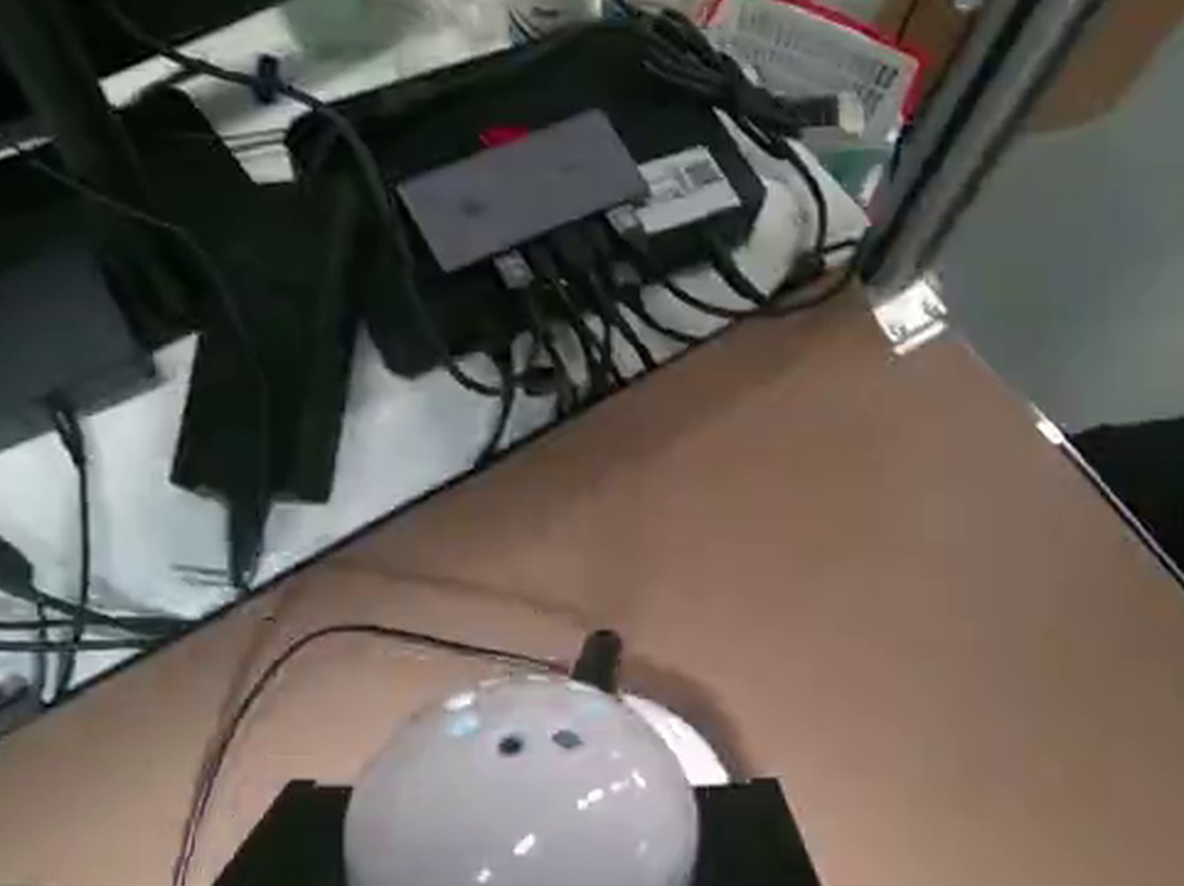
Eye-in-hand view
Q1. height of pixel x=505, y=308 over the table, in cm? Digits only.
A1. 3.2

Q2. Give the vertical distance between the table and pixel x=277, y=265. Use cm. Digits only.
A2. 6.6

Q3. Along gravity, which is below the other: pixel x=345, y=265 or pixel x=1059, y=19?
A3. pixel x=345, y=265

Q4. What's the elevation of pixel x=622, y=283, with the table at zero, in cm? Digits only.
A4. 2.7

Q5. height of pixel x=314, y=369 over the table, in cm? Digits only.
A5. 5.7

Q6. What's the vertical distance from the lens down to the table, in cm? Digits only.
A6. 51.9

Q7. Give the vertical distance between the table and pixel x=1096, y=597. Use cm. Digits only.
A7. 0.0

